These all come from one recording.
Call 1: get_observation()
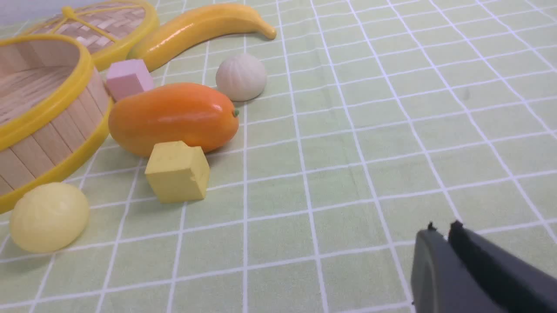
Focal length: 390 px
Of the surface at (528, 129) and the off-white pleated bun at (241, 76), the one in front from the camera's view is the surface at (528, 129).
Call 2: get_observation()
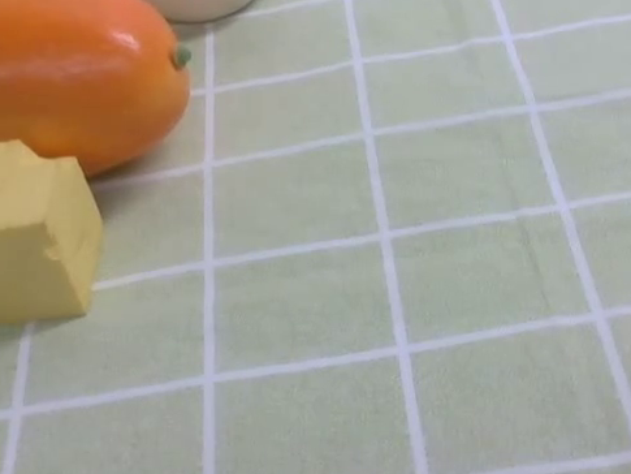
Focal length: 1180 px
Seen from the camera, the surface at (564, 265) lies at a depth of 31 centimetres.
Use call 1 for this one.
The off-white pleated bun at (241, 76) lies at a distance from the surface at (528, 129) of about 26 centimetres.
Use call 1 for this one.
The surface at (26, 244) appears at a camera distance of 30 centimetres.
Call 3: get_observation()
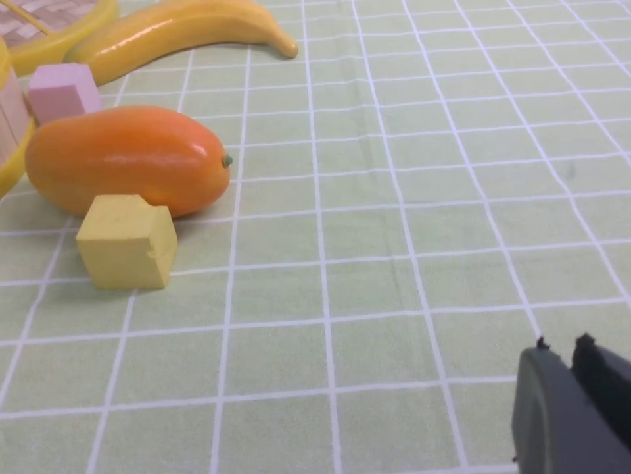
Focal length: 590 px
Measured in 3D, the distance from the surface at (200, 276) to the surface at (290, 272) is 5 centimetres.
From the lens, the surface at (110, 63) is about 48 centimetres away.
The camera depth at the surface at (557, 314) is 29 centimetres.
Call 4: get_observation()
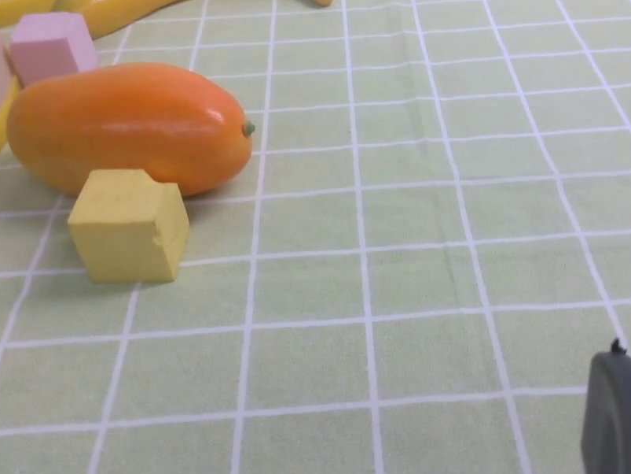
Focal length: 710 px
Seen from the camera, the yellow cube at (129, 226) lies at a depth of 30 centimetres.
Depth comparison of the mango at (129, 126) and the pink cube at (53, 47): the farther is the pink cube.
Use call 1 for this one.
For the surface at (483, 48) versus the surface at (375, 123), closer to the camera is the surface at (375, 123).
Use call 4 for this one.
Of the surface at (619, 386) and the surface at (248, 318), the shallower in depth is the surface at (619, 386).
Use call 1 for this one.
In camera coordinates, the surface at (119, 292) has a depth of 28 centimetres.
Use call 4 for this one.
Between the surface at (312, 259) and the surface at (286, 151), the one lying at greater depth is the surface at (286, 151).
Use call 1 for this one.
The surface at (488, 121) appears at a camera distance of 34 centimetres.
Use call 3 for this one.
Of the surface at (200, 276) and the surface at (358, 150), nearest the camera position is the surface at (200, 276).
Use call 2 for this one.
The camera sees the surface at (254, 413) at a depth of 29 centimetres.
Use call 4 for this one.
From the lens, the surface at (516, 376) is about 27 centimetres away.
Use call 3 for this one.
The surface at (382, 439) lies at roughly 25 centimetres from the camera.
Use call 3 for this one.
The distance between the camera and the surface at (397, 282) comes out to 31 centimetres.
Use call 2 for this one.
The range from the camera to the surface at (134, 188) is 36 centimetres.
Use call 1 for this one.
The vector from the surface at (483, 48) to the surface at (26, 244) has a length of 45 centimetres.
